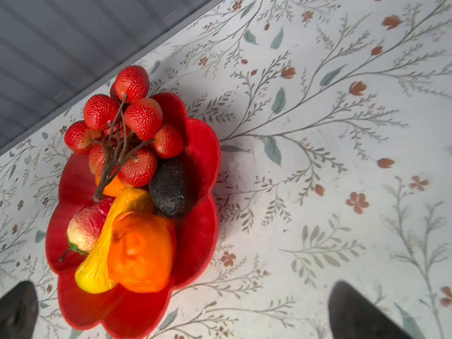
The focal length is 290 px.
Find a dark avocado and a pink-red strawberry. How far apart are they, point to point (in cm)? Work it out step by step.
Dark avocado: pixel (171, 186), depth ~ 30.6 cm
Pink-red strawberry: pixel (145, 117), depth ~ 29.8 cm
Offset across the image ~ 7.2 cm
Depth offset = 30.6 - 29.8 = 0.8 cm
Total distance = sqrt(offset across the image**2 + depth offset**2) = sqrt(7.2**2 + 0.8**2) = 7.2 cm
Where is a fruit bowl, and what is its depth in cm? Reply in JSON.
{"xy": [127, 313], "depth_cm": 28.7}
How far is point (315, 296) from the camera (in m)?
0.240
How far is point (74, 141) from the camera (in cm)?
31.8
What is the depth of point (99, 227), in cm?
34.0
